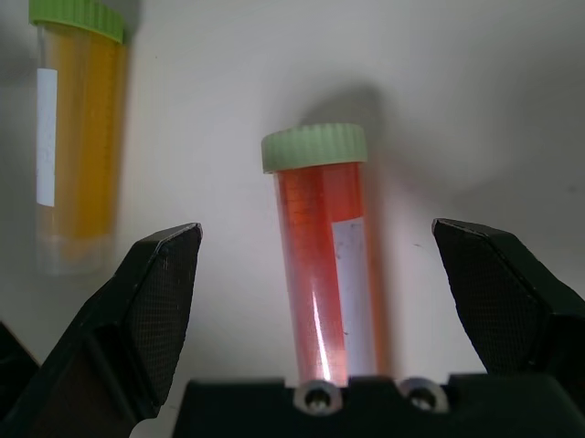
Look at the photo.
**When you look at this photo, can you tell me which of the two, the point at <122, 421> or the red tube at <325, 265>, is positioned farther away from the camera that took it?**
red tube at <325, 265>

**When you look at this photo, can you tell me which of the two, the point at <304, 225> or the point at <468, 328>, is positioned farther away from the camera that took it?**
point at <304, 225>

**When you look at this photo, can you tell me which of the two, the point at <354, 346> or the point at <93, 297>, is positioned farther away from the camera that took it?**
point at <354, 346>

**When you look at this photo, can you tell me which of the two, the point at <51, 67> or the point at <505, 277>, is positioned farther away from the camera that took it?**
point at <51, 67>

**What's the straight distance from the point at <122, 421> over to the red tube at <325, 265>? I need it in meters.**
0.069

